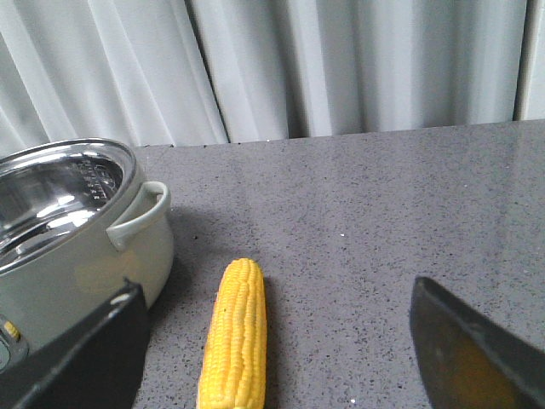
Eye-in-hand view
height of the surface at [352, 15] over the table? 16.4 cm
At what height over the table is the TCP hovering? 21.8 cm
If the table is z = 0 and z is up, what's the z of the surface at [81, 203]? 7.1 cm
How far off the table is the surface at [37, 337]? 6.9 cm
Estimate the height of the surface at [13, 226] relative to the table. 7.4 cm
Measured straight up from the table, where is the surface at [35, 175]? 11.5 cm
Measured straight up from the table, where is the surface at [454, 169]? 0.0 cm
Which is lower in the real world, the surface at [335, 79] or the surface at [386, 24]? the surface at [335, 79]
